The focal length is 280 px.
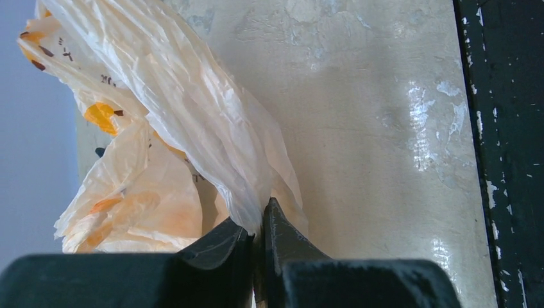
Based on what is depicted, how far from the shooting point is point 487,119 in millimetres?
176

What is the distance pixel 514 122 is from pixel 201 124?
18.5 centimetres

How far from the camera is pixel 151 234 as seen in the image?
20.1 cm

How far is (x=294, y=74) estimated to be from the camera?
26.5 cm

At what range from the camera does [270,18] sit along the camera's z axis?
0.281 meters

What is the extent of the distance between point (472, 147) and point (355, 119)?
0.277 ft

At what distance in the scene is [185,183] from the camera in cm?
21.7

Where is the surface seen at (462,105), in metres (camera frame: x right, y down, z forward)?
(0.126, -0.035, 0.186)

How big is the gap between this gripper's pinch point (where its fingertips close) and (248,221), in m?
0.041

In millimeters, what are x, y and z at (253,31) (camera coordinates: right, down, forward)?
(-25, -134, 295)

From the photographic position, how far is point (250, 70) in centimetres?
29.7

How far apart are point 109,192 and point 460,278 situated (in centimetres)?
24.9

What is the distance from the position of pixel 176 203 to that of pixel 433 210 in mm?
191

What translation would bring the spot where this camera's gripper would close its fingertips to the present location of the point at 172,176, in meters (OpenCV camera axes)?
(-0.072, -0.009, 0.064)

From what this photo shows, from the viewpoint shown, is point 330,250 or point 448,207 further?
point 330,250

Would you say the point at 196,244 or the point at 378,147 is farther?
the point at 378,147

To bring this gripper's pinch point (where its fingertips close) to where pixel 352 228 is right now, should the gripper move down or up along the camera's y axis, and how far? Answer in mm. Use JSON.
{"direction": "down", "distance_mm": 36}

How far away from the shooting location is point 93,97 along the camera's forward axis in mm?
186

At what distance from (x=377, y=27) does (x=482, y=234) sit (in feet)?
0.551

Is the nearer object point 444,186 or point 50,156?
point 444,186

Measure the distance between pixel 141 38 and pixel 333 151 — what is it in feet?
0.549

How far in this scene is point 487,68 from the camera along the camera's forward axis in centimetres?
17.5

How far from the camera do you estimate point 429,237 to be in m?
0.198

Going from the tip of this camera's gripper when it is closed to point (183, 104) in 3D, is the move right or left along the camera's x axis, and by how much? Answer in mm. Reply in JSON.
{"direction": "left", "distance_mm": 35}

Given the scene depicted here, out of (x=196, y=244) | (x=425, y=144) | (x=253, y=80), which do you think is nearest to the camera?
(x=196, y=244)

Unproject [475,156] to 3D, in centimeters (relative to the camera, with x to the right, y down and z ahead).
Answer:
(13.2, 0.0, 18.1)

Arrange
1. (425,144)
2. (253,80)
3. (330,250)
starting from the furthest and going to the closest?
(253,80) > (330,250) > (425,144)
